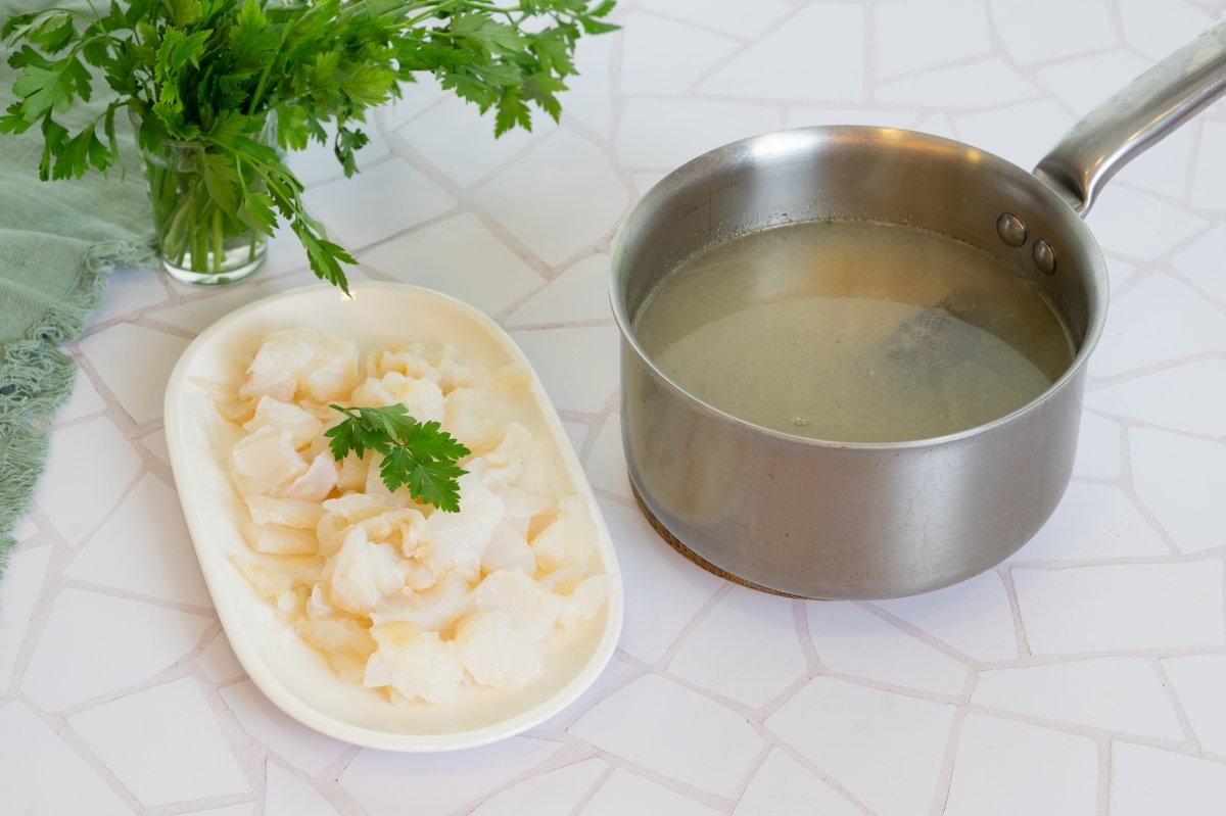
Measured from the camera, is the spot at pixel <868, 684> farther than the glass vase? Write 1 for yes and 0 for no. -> 0
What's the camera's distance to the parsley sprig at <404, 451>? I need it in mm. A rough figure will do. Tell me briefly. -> Its depth is about 778 mm.
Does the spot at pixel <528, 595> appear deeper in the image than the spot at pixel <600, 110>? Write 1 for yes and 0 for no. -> 0
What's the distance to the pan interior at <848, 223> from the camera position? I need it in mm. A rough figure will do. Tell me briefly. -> The camera is 847 mm from the pan interior at <848, 223>.
